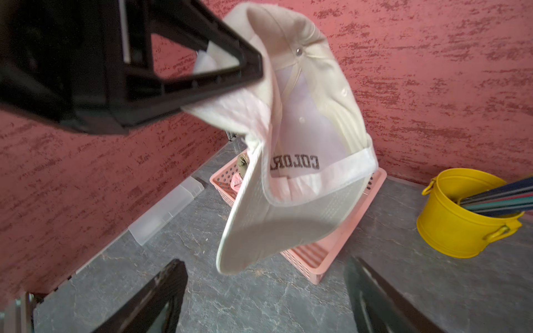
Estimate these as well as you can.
Is the fingertip distance to the cap located at (x=303, y=129) shorter than 18 centimeters? -> Yes
